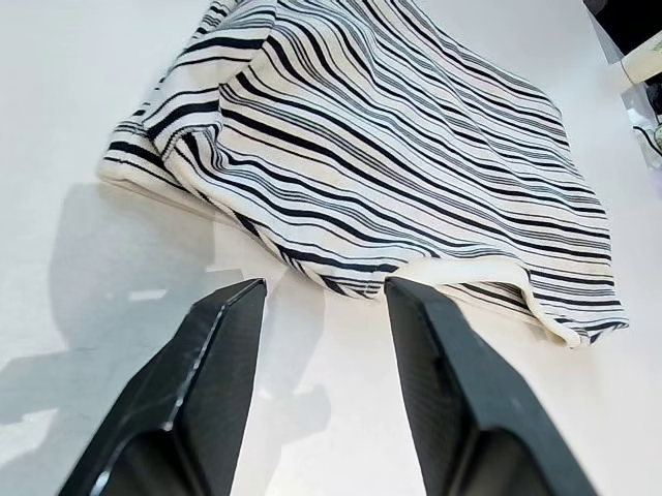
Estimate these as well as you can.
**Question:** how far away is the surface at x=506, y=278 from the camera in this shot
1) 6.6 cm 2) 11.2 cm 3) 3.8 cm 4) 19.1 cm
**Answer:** 4

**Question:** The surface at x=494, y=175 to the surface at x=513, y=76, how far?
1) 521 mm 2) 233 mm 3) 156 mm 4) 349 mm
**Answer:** 3

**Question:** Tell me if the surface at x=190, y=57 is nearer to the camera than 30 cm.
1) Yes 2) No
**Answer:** 1

